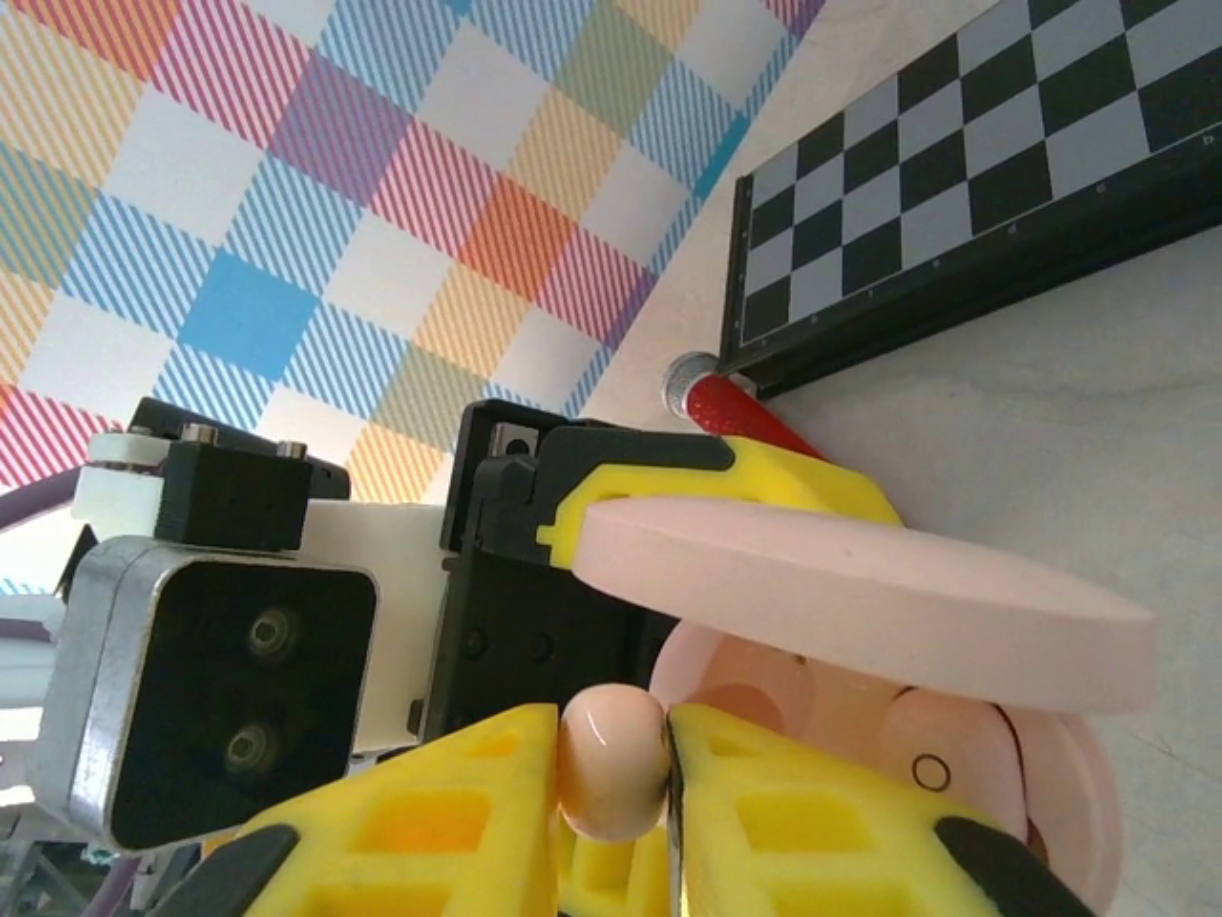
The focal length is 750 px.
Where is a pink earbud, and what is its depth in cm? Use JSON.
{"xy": [611, 763], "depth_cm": 8.4}
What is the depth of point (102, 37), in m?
0.531
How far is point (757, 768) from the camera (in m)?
0.072
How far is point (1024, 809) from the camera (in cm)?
7.9
